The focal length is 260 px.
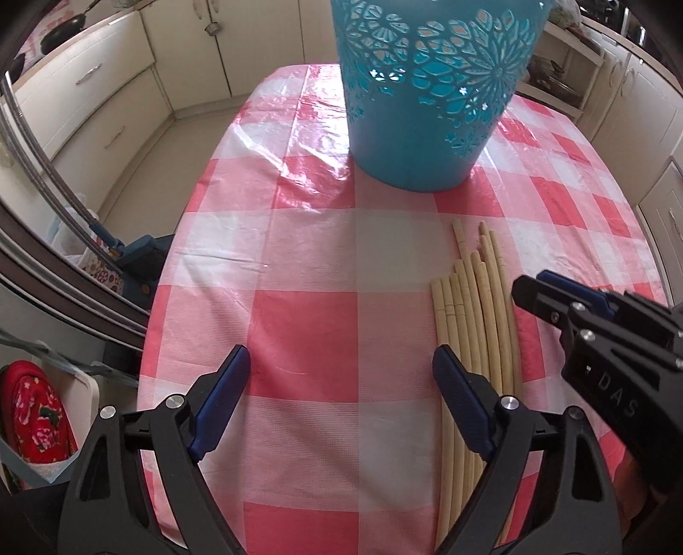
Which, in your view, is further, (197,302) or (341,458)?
(197,302)

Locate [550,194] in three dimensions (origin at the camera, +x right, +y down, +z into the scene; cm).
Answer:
(19.1, -7.5, 17.2)

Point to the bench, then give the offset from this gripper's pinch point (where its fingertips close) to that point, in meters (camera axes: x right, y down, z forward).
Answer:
[299, 325], offset (-0.020, -0.011, -0.002)

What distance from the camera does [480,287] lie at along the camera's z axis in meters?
0.136

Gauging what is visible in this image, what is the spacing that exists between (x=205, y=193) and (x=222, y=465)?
0.576ft

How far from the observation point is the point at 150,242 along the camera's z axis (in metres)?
0.391

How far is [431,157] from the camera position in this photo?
0.459 ft

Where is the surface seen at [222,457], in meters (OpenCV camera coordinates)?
(-0.056, 0.087, 0.095)

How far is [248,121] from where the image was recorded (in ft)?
0.693

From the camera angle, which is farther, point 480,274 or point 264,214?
point 264,214

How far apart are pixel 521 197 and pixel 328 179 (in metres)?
0.155

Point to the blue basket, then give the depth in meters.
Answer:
[427,94], 0.100 meters

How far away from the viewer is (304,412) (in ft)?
0.356

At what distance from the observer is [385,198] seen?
16.6cm

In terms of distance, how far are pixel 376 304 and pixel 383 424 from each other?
60mm

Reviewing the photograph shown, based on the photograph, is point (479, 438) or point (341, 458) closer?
point (479, 438)

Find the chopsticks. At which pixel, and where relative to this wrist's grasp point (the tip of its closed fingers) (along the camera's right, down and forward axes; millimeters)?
[474, 325], offset (72, -9, -5)

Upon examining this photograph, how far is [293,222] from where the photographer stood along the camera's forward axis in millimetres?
157

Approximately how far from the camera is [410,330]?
4.98 inches

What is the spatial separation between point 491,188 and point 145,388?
0.270 m
